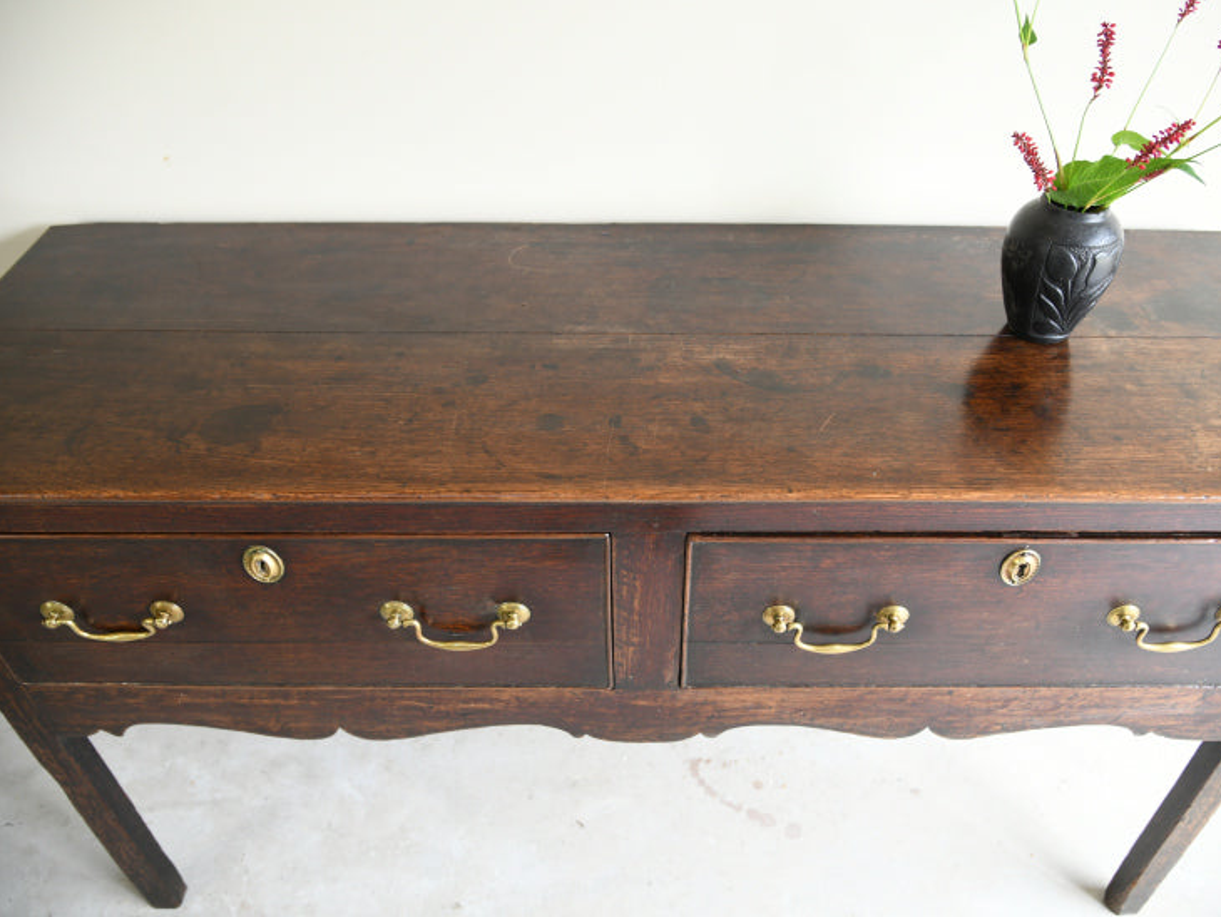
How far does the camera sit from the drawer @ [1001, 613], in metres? 1.120
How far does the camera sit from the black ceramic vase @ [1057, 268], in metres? 1.146
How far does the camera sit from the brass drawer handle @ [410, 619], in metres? 1.104
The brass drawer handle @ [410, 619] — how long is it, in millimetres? 145
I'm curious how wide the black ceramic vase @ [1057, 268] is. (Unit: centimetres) 14.8
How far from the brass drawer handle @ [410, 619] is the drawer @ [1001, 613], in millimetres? 610
